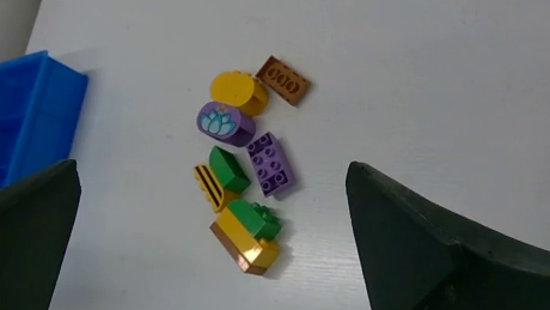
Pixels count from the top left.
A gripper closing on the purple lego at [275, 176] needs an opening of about 0.035 m.
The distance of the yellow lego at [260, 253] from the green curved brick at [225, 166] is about 0.098 m.
